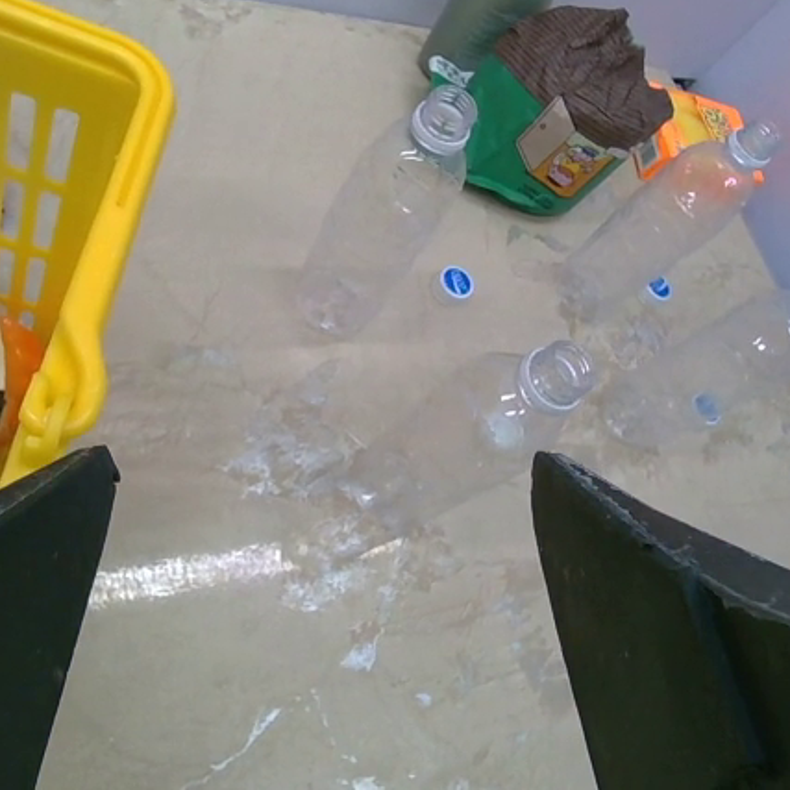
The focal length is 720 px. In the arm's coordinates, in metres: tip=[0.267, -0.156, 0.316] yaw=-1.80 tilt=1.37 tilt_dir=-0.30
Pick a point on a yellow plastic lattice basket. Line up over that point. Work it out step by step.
Yellow plastic lattice basket: at (45, 252)
Going straight down, the gripper lands at: (146, 649)
Offset right in the picture ≈ -0.083 m
Offset up in the picture ≈ 0.157 m
Picture right, in the arm's axes = (cos(yaw), sin(yaw)) = (cos(-1.80), sin(-1.80)) = (-0.227, -0.974)
Picture up, in the arm's axes = (-sin(yaw), cos(yaw)) = (0.974, -0.227)
Move = offset right × picture right + offset up × picture up = -0.083 × (-0.227, -0.974) + 0.157 × (0.974, -0.227) = (0.172, 0.045) m
New position = tip + move = (0.267, -0.156) + (0.172, 0.045) = (0.439, -0.111) m
Distance to move = √(0.172² + 0.045²) = 0.178 m
Lined up before moving (within 0.02 m)? 0.178 ≥ 0.02, so no
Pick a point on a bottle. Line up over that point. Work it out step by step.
Bottle: at (391, 206)
Going straight down, the gripper lands at: (146, 649)
Offset right in the picture ≈ 0.086 m
Offset up in the picture ≈ 0.216 m
Picture right, in the arm's axes = (cos(yaw), sin(yaw)) = (cos(-1.80), sin(-1.80)) = (-0.227, -0.974)
Picture up, in the arm's axes = (-sin(yaw), cos(yaw)) = (0.974, -0.227)
Move = offset right × picture right + offset up × picture up = 0.086 × (-0.227, -0.974) + 0.216 × (0.974, -0.227) = (0.191, -0.133) m
New position = tip + move = (0.267, -0.156) + (0.191, -0.133) = (0.458, -0.289) m
Distance to move = √(0.191² + (-0.133)²) = 0.233 m
Lined up before moving (within 0.02 m)? 0.233 ≥ 0.02, so no
